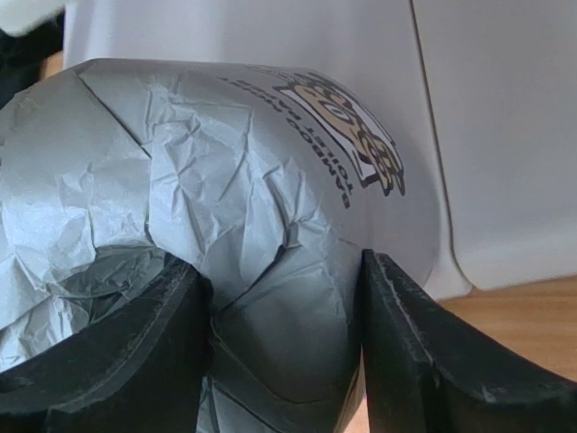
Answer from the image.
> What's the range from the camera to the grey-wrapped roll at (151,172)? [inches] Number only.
5.0
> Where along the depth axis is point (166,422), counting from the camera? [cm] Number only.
9.4
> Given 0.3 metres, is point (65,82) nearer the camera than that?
yes
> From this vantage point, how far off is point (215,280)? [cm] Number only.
12.8
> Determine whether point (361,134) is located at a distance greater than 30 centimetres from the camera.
no
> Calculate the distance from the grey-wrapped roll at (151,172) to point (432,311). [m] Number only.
0.062
